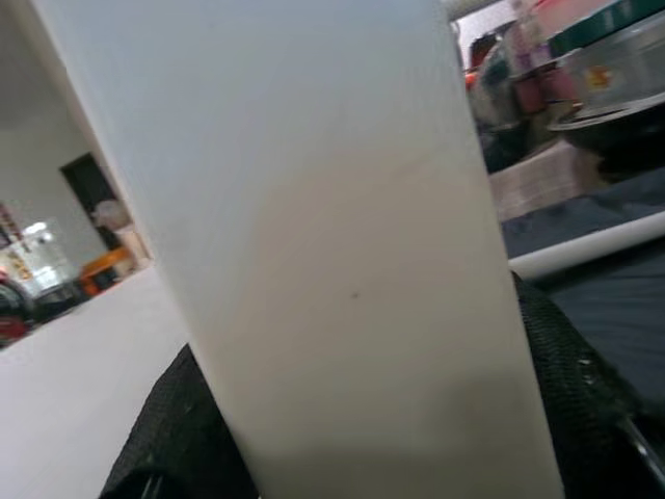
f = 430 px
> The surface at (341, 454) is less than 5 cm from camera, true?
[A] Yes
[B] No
[B] No
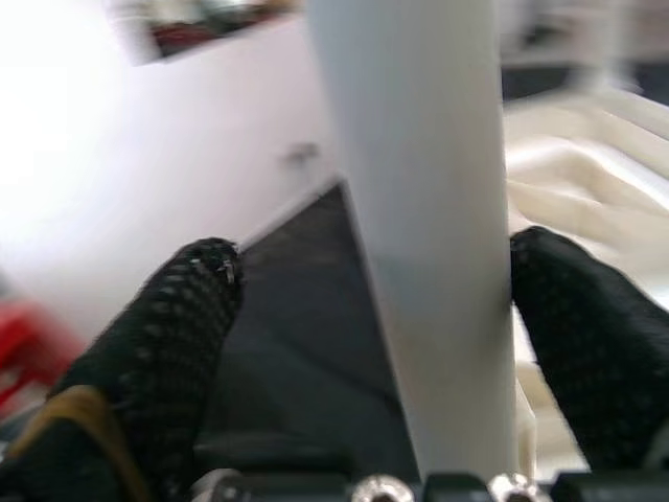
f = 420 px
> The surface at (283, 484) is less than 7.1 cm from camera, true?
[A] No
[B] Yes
[B] Yes
